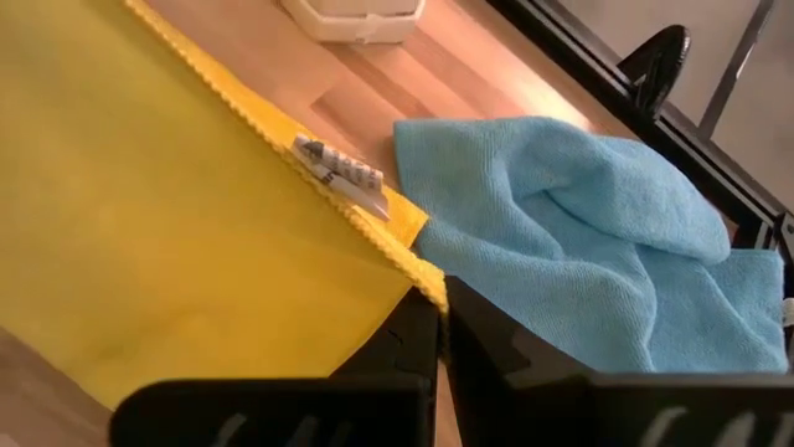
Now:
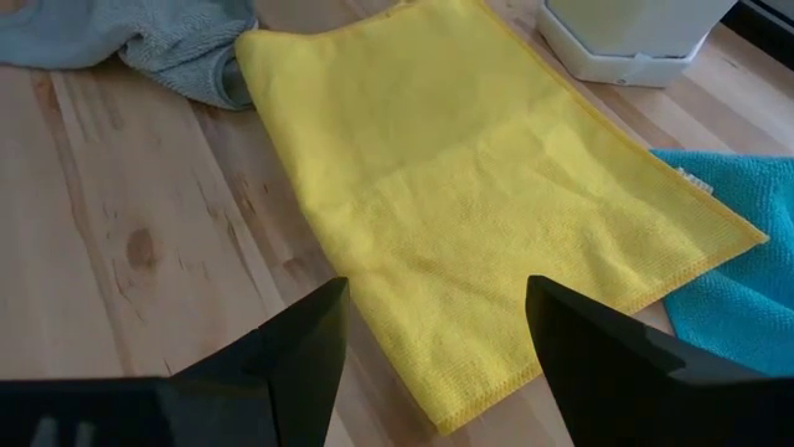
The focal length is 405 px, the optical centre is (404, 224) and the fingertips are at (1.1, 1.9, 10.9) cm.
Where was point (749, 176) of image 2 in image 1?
[477, 144]
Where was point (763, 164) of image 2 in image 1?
[485, 130]
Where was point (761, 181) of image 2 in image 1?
[485, 148]
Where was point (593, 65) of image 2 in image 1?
[327, 26]
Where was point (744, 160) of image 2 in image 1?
[472, 127]
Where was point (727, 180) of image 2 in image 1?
[461, 148]
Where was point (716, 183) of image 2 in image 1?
[453, 151]
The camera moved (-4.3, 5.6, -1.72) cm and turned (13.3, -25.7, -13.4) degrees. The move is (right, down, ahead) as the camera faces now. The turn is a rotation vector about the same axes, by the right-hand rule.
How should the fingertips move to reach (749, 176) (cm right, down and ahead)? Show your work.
Same point in image 1: (477, 144)
Lens distortion: small
Without the rotation = (477, 144) rotated by (-13.3, 25.7, 13.4) degrees = (703, 280)
Disparity in y = 280 − 176 = 104 px
Pixels from centre = 280 − 224 = 56 px
Depth = (focal length × move down − pixels from centre × move ahead) ÷ disparity = (405 × 5.6 − 56 × (-1.72)) ÷ 104 = (2268 − (-96.32)) ÷ 104 = 2364.32 ÷ 104 = 22.7 cm
Right of the camera ≈ 19.6 cm
Down from the camera ≈ -2.7 cm
From the fingertips = (right, down, depth) − fingertips = (19.6, -2.7, 22.7) − (1.1, 1.9, 10.9) = (18.5, -4.6, 11.8) cm
Would the fingertips close on that exact spot? no
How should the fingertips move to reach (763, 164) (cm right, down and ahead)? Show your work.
Same point in image 1: (485, 130)
Lens distortion: small
Without the rotation = (485, 130) rotated by (-13.3, 25.7, 13.4) degrees = (717, 266)
Disparity in y = 266 − 164 = 102 px
Pixels from centre = 266 − 224 = 42 px
Depth = (focal length × move down − pixels from centre × move ahead) ÷ disparity = (405 × 5.6 − 42 × (-1.72)) ÷ 102 = (2268 − (-72.24)) ÷ 102 = 2340.24 ÷ 102 = 22.9 cm
Right of the camera ≈ 20.6 cm
Down from the camera ≈ -3.4 cm
From the fingertips = (right, down, depth) − fingertips = (20.6, -3.4, 22.9) − (1.1, 1.9, 10.9) = (19.5, -5.3, 12.0) cm
Would the fingertips close on that exact spot? no
